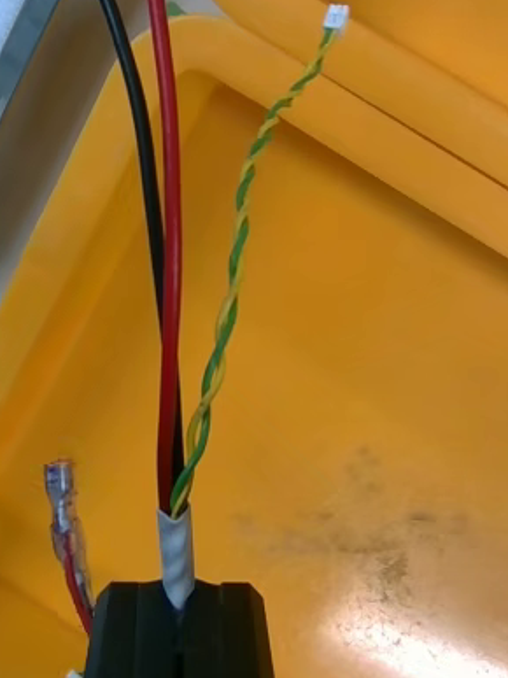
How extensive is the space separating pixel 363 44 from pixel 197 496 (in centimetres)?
20.7

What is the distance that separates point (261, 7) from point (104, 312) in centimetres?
14.9

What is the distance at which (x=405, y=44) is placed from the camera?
23.2cm

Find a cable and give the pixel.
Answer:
(165, 235)

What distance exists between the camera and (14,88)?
0.22m

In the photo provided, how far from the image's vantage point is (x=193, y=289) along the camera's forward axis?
27.6 cm

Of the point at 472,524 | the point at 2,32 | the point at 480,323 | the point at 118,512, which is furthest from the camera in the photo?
the point at 118,512

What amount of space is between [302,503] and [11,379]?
0.462ft

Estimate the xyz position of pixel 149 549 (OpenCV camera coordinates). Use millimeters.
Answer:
(-49, 97, 328)

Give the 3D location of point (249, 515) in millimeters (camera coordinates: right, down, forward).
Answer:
(-3, 77, 313)

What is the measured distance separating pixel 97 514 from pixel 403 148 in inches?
8.78

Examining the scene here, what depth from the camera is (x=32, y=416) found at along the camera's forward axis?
30.6 cm

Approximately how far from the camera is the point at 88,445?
0.31m

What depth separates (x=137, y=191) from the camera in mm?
237

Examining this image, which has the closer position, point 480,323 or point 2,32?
point 2,32

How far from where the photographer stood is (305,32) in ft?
0.57

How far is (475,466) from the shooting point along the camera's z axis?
0.29 meters
